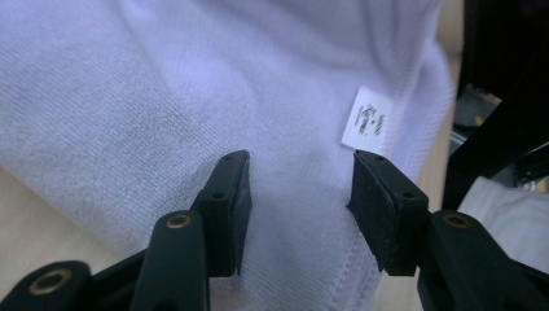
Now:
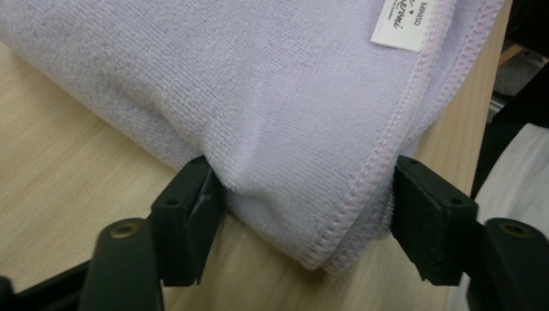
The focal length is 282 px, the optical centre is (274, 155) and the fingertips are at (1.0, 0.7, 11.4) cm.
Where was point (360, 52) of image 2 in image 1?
[330, 155]
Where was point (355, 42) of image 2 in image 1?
[326, 145]
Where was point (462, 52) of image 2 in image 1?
[416, 153]
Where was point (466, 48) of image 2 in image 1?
[418, 150]
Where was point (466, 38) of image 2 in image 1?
[419, 142]
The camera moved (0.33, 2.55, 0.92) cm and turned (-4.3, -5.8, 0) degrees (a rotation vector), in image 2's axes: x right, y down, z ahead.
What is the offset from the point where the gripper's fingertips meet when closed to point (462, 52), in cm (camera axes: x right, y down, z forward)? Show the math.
Match in image 1: (416, 153)
Lens distortion: small
With the camera's turn undone = (416, 153) rotated by (4.3, 5.8, 0) degrees = (454, 131)
Shift in y = 131 - 52 = 79 px
Pixels from centre = 131 - 155 = -24 px
Depth = (focal length × move down - pixels from centre × move ahead) / shift = (282 × 2.55 - (-24) × 0.92) / 79 = (719.1 - (-22.08)) / 79 = 741.18 / 79 = 9.4 cm
Right of the camera = (x - centre x) × depth / focal length = (462 - 274) × 9.4 / 282 = 6.3 cm
Down from the camera = (y - centre y) × depth / focal length = (52 - 155) × 9.4 / 282 = -3.4 cm
From the fingertips = (right, down, depth) - fingertips = (6.3, -3.4, 9.4) - (1.0, 0.7, 11.4) = (5.3, -4.1, -2.0) cm
Between the fingers? no
